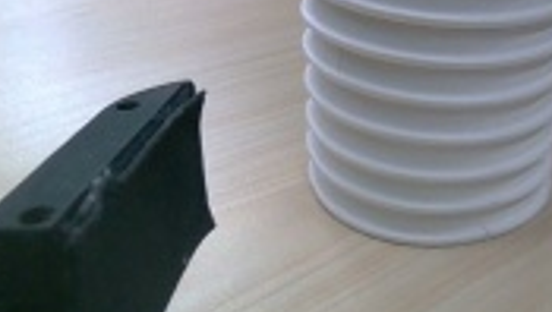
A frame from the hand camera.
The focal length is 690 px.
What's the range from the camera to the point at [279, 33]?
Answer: ~37.9 centimeters
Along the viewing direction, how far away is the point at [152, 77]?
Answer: ~33.4 centimeters
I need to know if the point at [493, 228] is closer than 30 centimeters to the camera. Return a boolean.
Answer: true
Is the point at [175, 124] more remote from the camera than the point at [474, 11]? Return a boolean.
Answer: false
